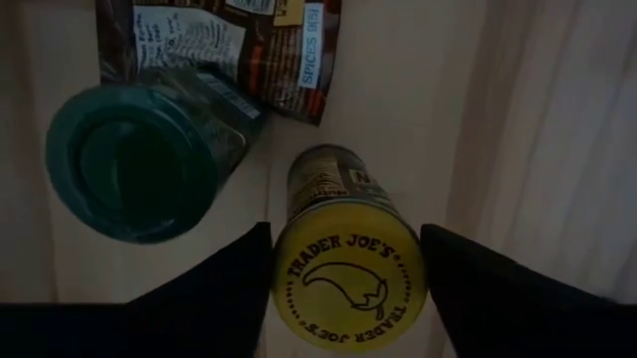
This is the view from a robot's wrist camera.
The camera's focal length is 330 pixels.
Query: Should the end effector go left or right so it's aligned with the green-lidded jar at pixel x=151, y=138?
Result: left
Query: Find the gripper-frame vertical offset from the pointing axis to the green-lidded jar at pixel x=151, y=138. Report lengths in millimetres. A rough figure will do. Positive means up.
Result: +35
